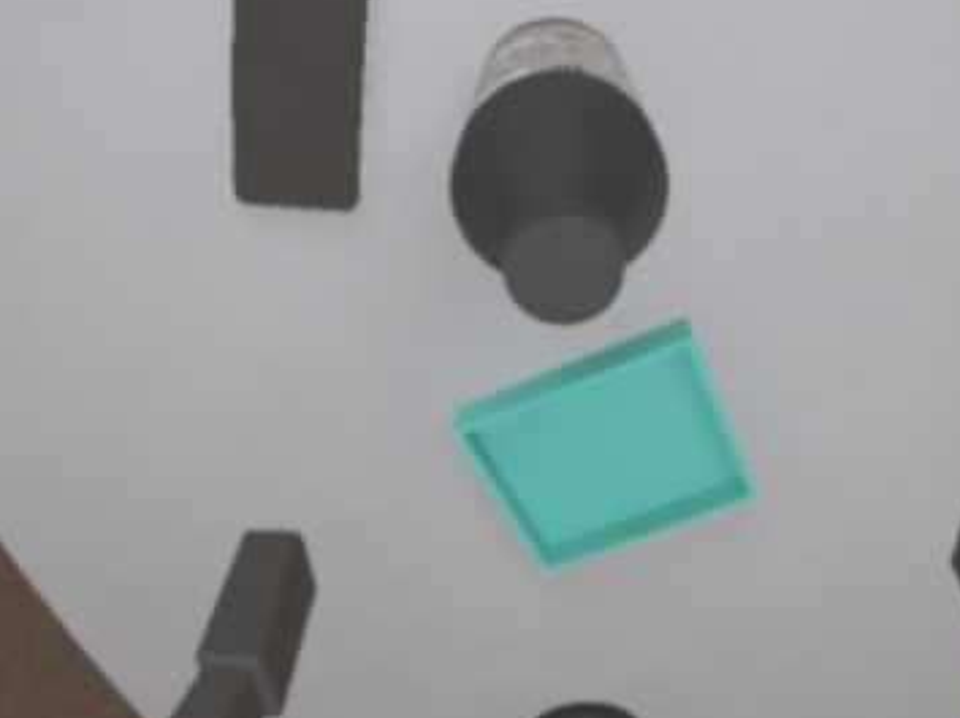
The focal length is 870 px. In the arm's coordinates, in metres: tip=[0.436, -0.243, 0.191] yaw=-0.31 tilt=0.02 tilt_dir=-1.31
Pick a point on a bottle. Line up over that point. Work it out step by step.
Bottle: at (560, 163)
Spot straight below the gripper: (599, 247)
Offset right in the picture ≈ -0.008 m
Offset up in the picture ≈ 0.012 m
Picture right, in the arm's axes = (cos(yaw), sin(yaw)) = (cos(-0.31), sin(-0.31)) = (0.952, -0.305)
Picture up, in the arm's axes = (-sin(yaw), cos(yaw)) = (0.305, 0.952)
Move = offset right × picture right + offset up × picture up = -0.008 × (0.952, -0.305) + 0.012 × (0.305, 0.952) = (-0.004, 0.014) m
New position = tip + move = (0.436, -0.243) + (-0.004, 0.014) = (0.432, -0.229) m
Distance to move = √((-0.004)² + 0.014²) = 0.015 m
Lined up before the move (within 0.02 m)? 0.015 < 0.02, so yes
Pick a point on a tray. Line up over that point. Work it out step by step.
Tray: at (608, 448)
Spot straight below the gripper: (599, 247)
Offset right in the picture ≈ 0.017 m
Offset up in the picture ≈ -0.208 m
Picture right, in the arm's axes = (cos(yaw), sin(yaw)) = (cos(-0.31), sin(-0.31)) = (0.952, -0.305)
Picture up, in the arm's axes = (-sin(yaw), cos(yaw)) = (0.305, 0.952)
Move = offset right × picture right + offset up × picture up = 0.017 × (0.952, -0.305) + (-0.208) × (0.305, 0.952) = (-0.047, -0.203) m
New position = tip + move = (0.436, -0.243) + (-0.047, -0.203) = (0.389, -0.446) m
Distance to move = √((-0.047)² + (-0.203)²) = 0.208 m
Lined up before the move (within 0.02 m)? 0.208 ≥ 0.02, so no
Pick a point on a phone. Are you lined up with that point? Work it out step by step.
Phone: at (302, 60)
Spot straight below the gripper: (599, 247)
Offset right in the picture ≈ -0.123 m
Offset up in the picture ≈ 0.017 m
Picture right, in the arm's axes = (cos(yaw), sin(yaw)) = (cos(-0.31), sin(-0.31)) = (0.952, -0.305)
Picture up, in the arm's axes = (-sin(yaw), cos(yaw)) = (0.305, 0.952)
Move = offset right × picture right + offset up × picture up = -0.123 × (0.952, -0.305) + 0.017 × (0.305, 0.952) = (-0.112, 0.054) m
New position = tip + move = (0.436, -0.243) + (-0.112, 0.054) = (0.324, -0.189) m
Distance to move = √((-0.112)² + 0.054²) = 0.124 m
Lined up (within 0.02 m)? 0.124 ≥ 0.02, so no
